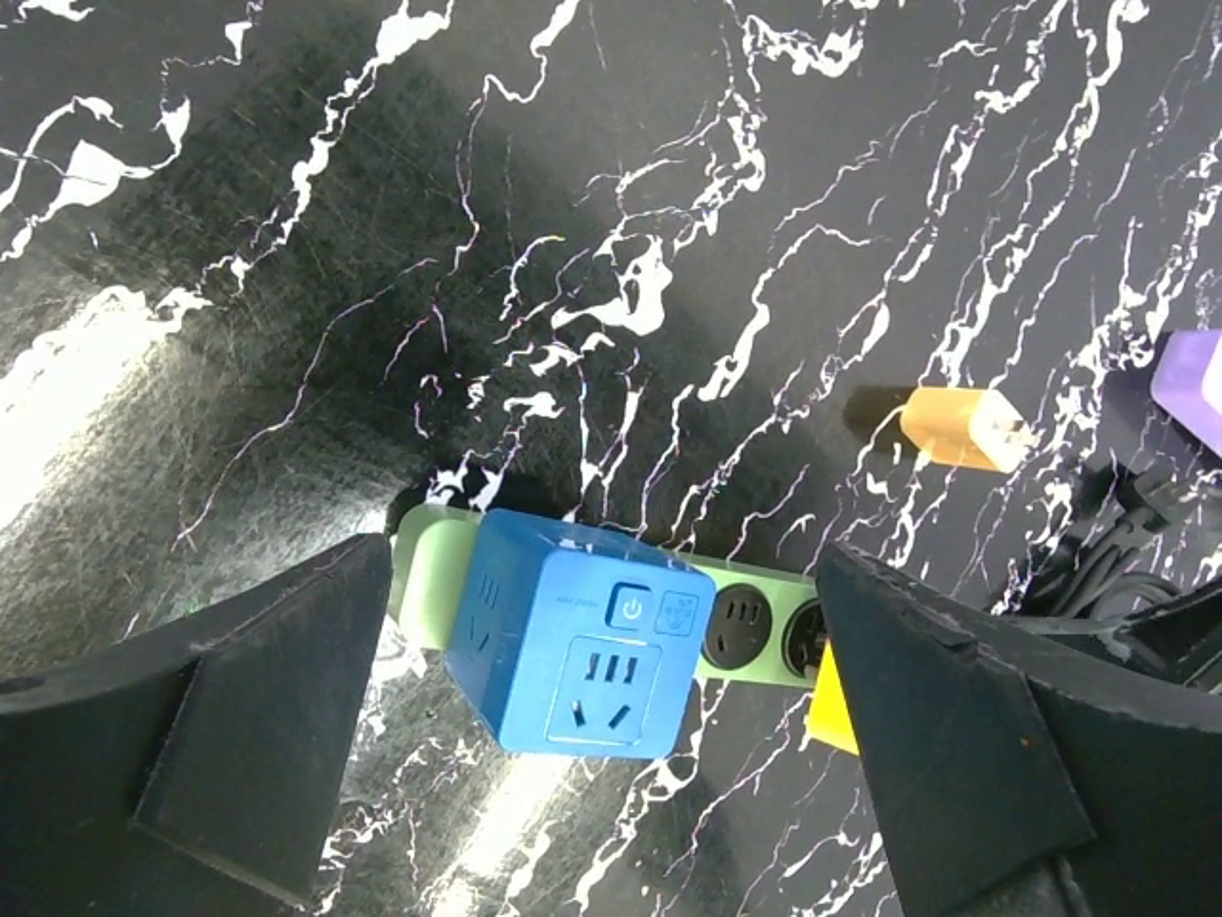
The yellow plug at (965, 428) would vanish from the frame earliest under a pan in which direction, right or left? Left
If the yellow plug at (965, 428) is ranked as more distant from the camera than the blue cube at (579, 625), is that ranking wrong or correct? Correct
If the arm was aimed at the green power strip at (434, 545) but stopped at the yellow plug at (965, 428), on which side of its target did it miss, right or left? Right
Suppose we store range-from-camera for the blue cube at (579, 625) and the yellow plug at (965, 428). Which gets the minimum of the two ranges, the blue cube at (579, 625) or the yellow plug at (965, 428)? The blue cube
